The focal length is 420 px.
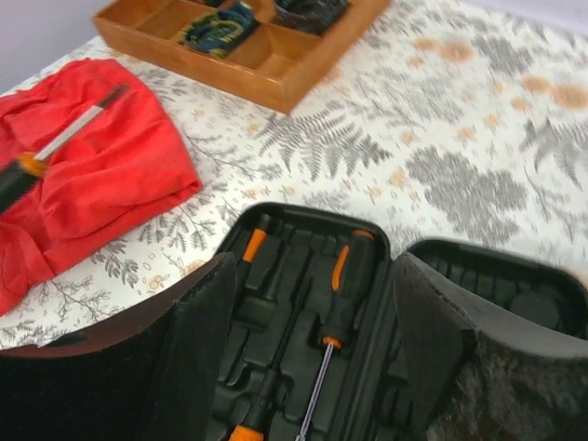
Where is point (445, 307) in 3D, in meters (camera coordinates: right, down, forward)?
(0.034, 0.019, 0.092)

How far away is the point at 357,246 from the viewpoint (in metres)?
0.349

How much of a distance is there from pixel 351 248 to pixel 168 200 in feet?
0.673

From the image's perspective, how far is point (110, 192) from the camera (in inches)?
16.85

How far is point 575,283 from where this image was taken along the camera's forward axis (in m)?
0.304

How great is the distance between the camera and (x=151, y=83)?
1.882 feet

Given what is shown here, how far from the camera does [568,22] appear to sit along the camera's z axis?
1.678 feet

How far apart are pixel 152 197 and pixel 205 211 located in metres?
0.054

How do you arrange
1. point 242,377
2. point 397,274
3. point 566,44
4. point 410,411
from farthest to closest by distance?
point 566,44
point 242,377
point 410,411
point 397,274

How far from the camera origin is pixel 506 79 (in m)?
0.476

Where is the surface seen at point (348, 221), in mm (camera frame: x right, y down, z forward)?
(48, 0, 368)

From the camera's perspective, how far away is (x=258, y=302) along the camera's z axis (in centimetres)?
35.2

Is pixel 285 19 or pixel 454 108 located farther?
pixel 285 19

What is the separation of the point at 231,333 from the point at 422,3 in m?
0.522

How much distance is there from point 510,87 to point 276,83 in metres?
0.269

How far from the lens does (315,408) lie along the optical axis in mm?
297

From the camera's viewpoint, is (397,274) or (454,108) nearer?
(397,274)

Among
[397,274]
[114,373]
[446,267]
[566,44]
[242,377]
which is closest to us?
[114,373]

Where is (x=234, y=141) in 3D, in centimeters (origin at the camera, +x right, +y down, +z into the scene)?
(-6.8, -9.2, 48.9)

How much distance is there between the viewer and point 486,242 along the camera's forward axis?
369mm

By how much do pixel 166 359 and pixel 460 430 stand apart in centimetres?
5.9

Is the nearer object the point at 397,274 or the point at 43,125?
the point at 397,274

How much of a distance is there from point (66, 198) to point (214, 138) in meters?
0.167
